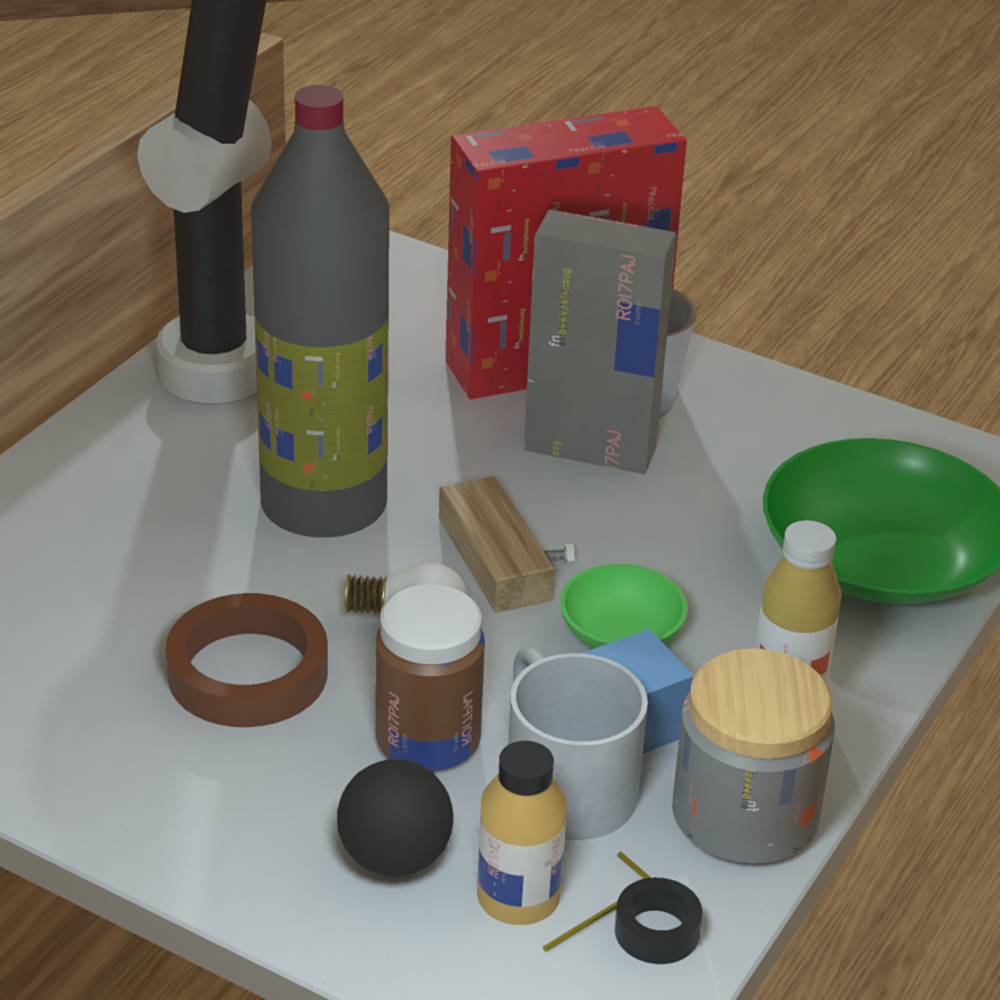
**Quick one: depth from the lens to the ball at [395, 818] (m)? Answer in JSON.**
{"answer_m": 1.30}

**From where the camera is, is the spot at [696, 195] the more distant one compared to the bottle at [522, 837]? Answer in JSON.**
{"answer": true}

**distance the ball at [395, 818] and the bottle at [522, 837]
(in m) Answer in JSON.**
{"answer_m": 0.08}

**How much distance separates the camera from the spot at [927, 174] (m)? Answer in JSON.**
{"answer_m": 3.47}

